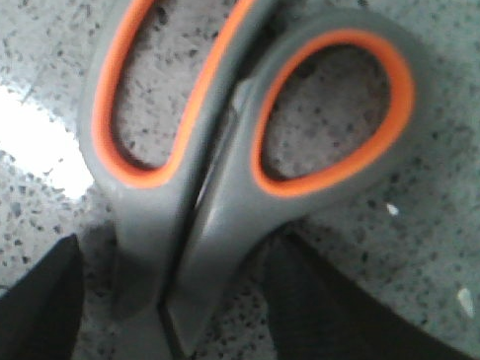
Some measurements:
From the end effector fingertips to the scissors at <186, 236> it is 9 mm.
